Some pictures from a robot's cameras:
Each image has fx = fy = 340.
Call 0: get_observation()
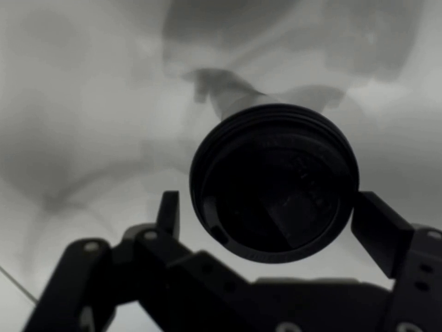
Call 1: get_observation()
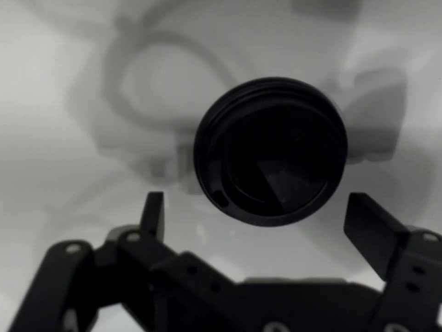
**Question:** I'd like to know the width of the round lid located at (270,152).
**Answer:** 2.7 inches

